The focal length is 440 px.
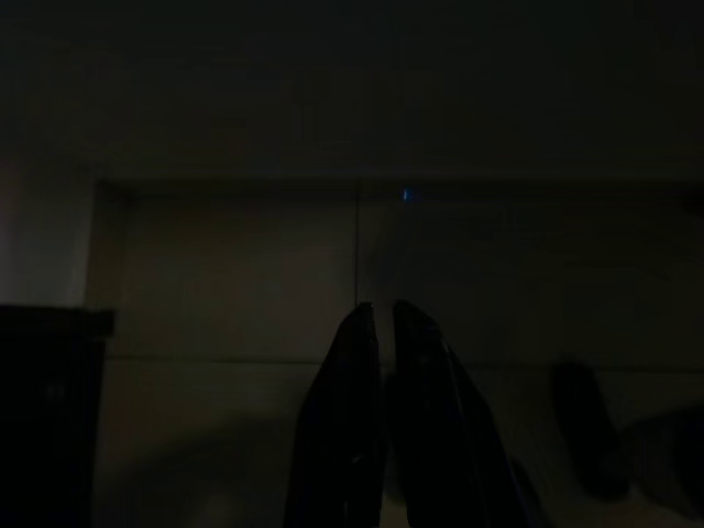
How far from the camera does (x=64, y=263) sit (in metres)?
0.62

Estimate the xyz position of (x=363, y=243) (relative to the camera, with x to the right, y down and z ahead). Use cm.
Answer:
(1.9, -4.0, 74.1)

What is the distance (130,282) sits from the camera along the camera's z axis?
0.75m

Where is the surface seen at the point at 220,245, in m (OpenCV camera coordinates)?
(-0.232, -0.039, 0.779)

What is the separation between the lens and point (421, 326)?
0.09 m

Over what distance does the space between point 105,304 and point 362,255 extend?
0.43m

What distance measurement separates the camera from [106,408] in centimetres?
72.0

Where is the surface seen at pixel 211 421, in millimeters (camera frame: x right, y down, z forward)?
(-233, 256, 730)

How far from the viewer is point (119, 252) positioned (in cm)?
75.1

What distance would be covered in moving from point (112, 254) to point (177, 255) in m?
0.10

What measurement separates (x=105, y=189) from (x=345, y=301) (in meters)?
0.43

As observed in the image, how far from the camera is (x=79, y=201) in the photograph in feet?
2.12

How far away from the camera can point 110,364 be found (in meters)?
0.73

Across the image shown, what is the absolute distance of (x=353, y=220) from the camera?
29.75 inches

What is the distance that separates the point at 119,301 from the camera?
2.428ft
